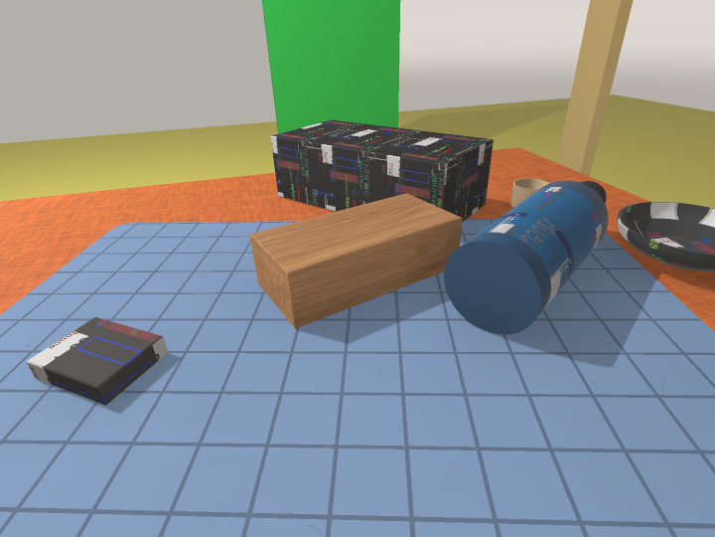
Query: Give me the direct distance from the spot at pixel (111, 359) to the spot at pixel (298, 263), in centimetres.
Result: 12
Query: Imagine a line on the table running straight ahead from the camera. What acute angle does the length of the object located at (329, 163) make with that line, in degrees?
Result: 52
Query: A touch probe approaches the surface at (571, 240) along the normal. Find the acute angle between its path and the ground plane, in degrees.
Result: 35
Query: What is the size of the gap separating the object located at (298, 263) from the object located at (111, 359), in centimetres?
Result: 7
